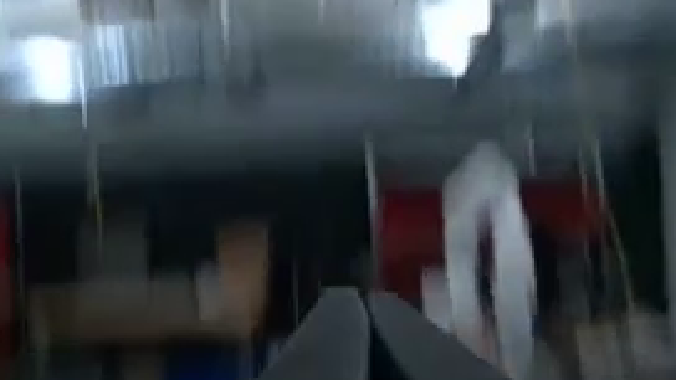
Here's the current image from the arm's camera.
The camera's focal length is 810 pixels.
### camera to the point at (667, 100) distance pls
About 3.92 meters

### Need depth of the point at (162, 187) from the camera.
About 4.01 meters

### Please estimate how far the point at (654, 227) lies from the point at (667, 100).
About 0.61 meters

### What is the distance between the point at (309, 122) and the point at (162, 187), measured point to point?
About 0.81 meters

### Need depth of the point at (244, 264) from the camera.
About 3.90 meters

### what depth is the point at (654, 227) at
About 3.87 meters

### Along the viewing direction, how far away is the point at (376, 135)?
About 4.01 meters

